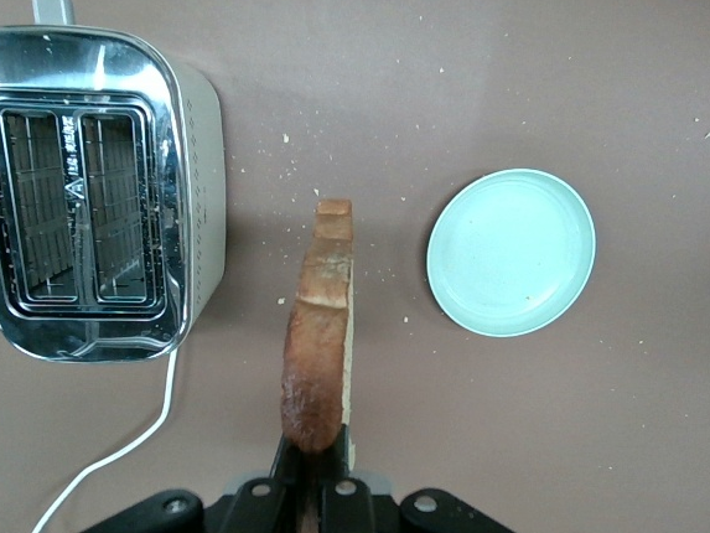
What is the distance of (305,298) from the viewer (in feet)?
0.502

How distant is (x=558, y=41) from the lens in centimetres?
51.7

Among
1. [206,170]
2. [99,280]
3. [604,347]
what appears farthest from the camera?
[604,347]

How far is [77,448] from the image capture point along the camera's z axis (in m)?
0.590

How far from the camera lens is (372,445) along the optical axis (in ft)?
2.068

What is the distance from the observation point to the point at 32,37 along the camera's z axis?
309 millimetres

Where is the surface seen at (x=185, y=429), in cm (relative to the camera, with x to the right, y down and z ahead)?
(-21.4, 20.5, 59.7)

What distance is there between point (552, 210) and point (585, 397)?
266mm

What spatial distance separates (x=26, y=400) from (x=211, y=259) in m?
0.331

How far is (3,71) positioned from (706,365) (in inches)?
32.41

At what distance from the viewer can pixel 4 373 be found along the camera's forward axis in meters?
0.555

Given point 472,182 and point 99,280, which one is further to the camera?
point 472,182

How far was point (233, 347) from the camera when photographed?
1.883ft

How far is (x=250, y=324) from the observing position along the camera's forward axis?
1.863ft

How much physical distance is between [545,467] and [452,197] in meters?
0.407

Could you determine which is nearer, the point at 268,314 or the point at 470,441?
the point at 268,314

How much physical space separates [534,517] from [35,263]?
27.70 inches

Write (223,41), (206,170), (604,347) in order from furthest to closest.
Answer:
(604,347)
(223,41)
(206,170)

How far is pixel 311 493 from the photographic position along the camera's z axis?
135 mm

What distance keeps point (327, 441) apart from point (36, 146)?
1.165ft

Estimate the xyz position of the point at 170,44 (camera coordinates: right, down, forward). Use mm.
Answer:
(-188, -226, 481)

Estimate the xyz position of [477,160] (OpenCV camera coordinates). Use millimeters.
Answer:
(138, -119, 543)

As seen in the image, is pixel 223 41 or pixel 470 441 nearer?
pixel 223 41
